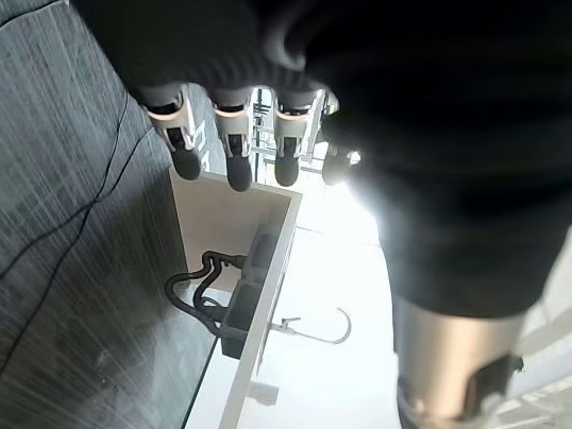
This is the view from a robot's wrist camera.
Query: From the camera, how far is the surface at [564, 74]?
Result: 5.1 cm
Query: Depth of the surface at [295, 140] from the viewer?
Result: 15.3 cm
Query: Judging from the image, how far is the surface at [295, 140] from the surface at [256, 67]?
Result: 7.2 cm
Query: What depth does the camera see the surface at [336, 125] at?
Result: 7.1 cm
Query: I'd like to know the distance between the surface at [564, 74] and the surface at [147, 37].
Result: 8.3 cm
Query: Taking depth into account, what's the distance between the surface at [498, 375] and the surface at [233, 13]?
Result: 9.3 cm
